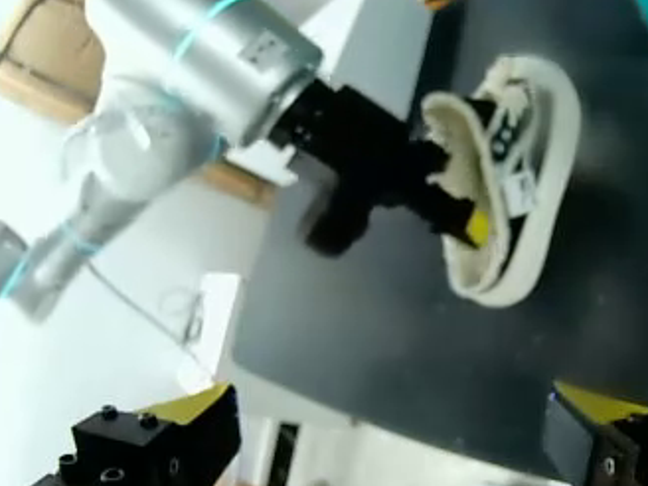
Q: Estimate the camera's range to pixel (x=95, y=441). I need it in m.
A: 0.07
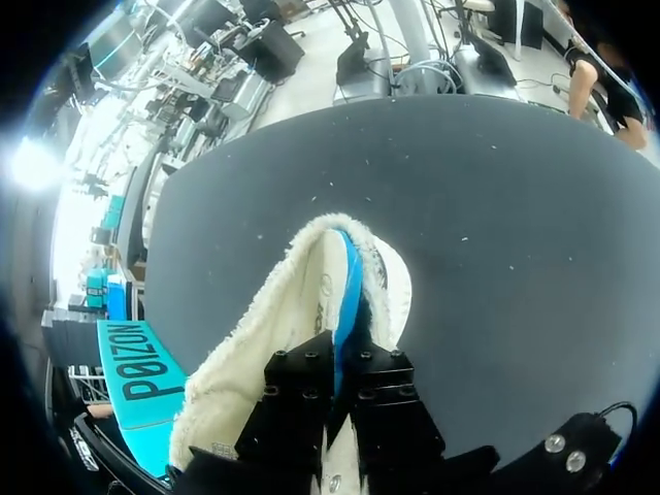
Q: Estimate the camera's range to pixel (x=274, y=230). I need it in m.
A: 0.24
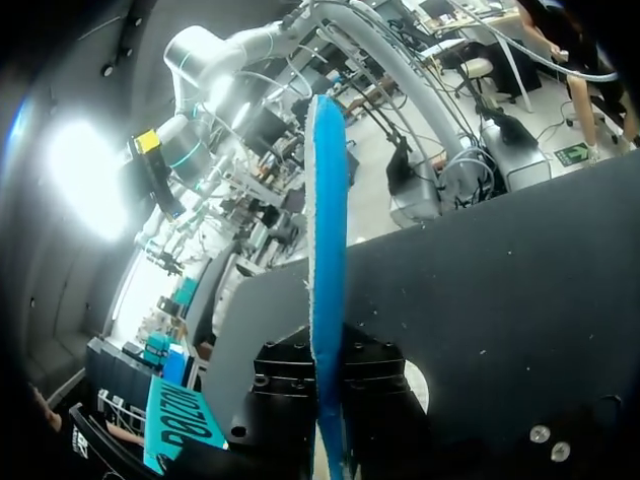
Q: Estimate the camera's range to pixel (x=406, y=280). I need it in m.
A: 0.23
